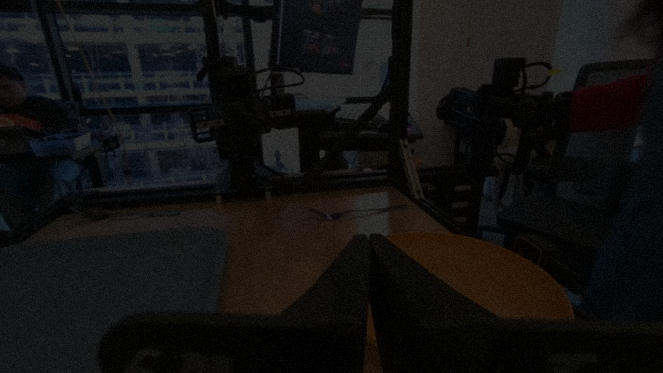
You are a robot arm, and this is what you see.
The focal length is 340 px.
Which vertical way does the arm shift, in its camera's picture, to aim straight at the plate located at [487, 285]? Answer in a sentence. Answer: It's down.
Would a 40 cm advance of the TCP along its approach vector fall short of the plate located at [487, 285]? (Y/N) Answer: N.
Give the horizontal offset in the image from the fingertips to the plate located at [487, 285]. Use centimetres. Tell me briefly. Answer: Approximately 17.2 cm right.
